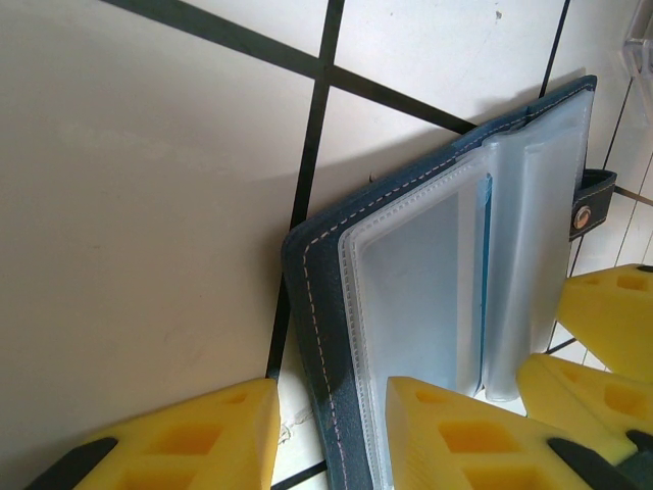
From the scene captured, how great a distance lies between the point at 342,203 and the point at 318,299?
0.020 m

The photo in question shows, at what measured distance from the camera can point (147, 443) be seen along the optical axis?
64 mm

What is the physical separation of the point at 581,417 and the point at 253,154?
119mm

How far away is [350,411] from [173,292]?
0.056m

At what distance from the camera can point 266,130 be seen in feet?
0.241

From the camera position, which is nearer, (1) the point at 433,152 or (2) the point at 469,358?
(1) the point at 433,152

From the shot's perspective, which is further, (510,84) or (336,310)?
(510,84)

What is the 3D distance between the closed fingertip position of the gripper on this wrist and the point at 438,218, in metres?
0.050

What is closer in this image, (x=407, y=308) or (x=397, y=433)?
(x=397, y=433)

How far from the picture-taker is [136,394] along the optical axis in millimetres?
70

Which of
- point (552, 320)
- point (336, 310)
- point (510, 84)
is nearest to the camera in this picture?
point (336, 310)

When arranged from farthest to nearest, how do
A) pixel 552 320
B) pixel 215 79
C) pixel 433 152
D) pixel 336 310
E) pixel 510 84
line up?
1. pixel 552 320
2. pixel 510 84
3. pixel 433 152
4. pixel 336 310
5. pixel 215 79

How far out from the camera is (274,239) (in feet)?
0.267

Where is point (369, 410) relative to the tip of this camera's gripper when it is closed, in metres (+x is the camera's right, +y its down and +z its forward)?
(0.011, 0.009, 0.012)

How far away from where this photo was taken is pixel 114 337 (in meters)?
0.065

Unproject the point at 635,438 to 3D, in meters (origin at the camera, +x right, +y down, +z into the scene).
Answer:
(0.082, 0.051, 0.106)

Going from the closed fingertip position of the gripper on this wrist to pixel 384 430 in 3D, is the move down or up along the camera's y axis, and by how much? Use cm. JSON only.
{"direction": "down", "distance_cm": 1.7}

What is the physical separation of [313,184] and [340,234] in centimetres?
1.2

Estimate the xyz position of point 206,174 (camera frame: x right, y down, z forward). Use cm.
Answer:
(-2.0, -1.2, 6.8)

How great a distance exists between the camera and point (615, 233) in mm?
266

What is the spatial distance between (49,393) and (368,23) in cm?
8.8

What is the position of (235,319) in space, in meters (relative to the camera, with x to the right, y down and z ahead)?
(-0.018, 0.014, 0.080)

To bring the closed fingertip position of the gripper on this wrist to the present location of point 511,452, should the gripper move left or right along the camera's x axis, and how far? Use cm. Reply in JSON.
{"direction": "right", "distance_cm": 2.7}

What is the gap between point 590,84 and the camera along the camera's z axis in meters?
0.154

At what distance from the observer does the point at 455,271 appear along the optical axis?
11.5 cm

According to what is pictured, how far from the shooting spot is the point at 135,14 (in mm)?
55

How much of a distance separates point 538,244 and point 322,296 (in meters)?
0.091
